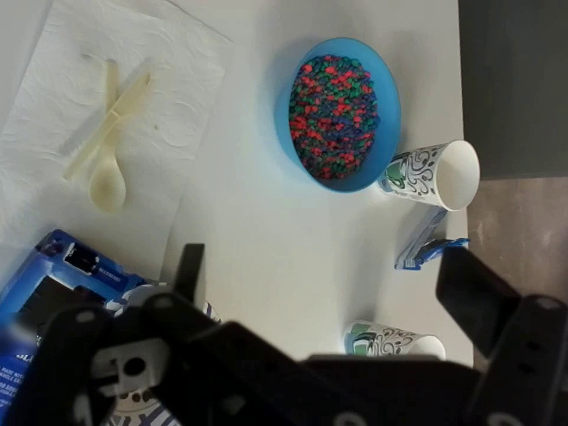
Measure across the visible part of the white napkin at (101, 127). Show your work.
Real size ~ 17.8 cm
Opposite edges: (15, 99), (193, 157)
Apparent size = sqrt((193 - 15)**2 + (157 - 99)**2) = 187 px
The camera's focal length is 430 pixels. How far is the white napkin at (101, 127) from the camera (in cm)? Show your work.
Distance = focal length * real size / apparent size = 430 * 17.8 / 187 = 40.9 cm
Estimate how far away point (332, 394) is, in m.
0.07
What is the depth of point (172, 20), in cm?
45.3
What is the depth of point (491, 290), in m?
0.13
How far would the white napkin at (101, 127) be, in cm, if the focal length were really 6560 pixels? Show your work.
Distance = focal length * real size / apparent size = 6560 * 17.8 / 187 = 624.4 cm
